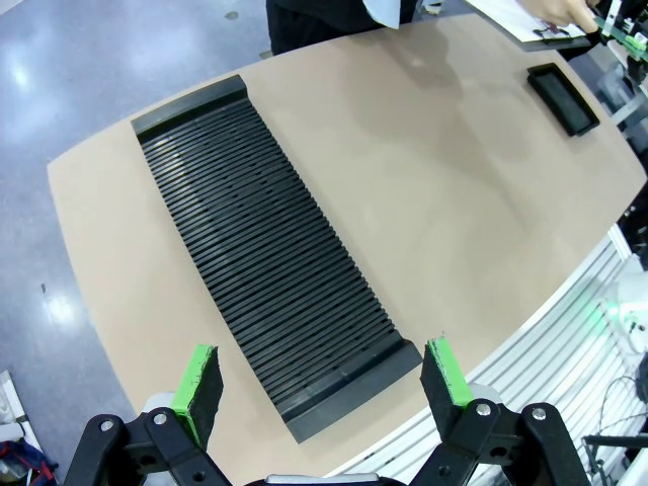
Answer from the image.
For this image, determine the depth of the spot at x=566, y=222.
58.2 cm.
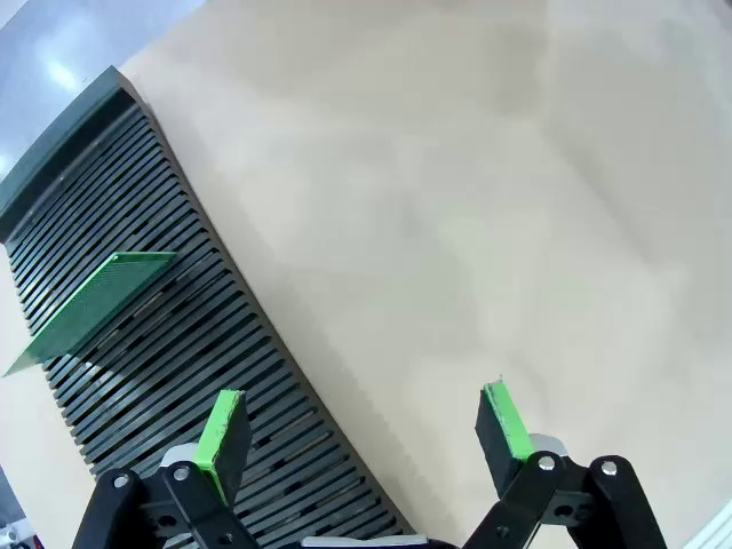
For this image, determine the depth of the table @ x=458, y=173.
25.3 cm.
